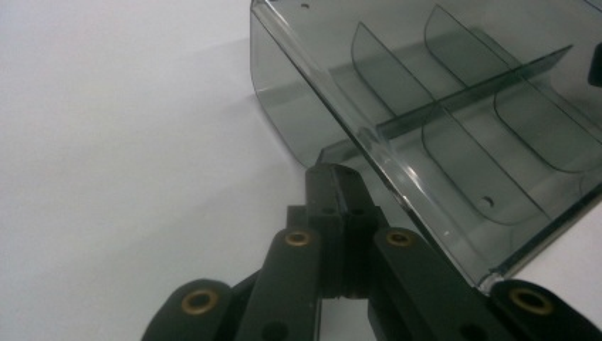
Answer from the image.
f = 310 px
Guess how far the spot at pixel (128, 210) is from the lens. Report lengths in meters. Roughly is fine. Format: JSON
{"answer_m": 0.12}
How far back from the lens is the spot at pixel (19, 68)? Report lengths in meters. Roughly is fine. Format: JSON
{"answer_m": 0.14}
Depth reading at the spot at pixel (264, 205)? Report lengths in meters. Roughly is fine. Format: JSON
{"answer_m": 0.13}
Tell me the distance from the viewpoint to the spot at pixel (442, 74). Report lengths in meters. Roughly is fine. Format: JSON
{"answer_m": 0.19}
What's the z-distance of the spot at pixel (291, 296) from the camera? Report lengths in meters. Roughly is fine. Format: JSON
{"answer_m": 0.06}
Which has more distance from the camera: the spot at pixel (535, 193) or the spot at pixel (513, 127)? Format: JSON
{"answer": "spot at pixel (513, 127)"}
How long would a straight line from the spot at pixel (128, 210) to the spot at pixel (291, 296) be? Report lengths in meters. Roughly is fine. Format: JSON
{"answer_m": 0.09}
